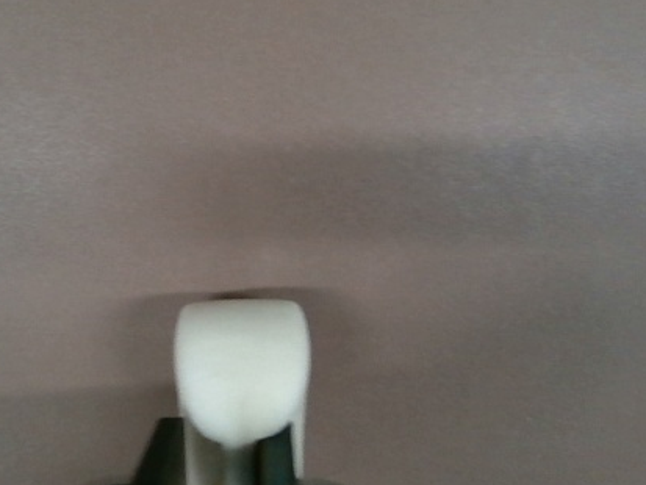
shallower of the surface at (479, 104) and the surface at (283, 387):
the surface at (283, 387)
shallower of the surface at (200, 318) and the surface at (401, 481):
the surface at (200, 318)
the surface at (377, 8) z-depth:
18.8 centimeters
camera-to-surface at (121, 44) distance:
17.5 centimeters
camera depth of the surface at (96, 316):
18.1 centimeters
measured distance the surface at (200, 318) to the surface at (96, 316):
4.0 centimeters
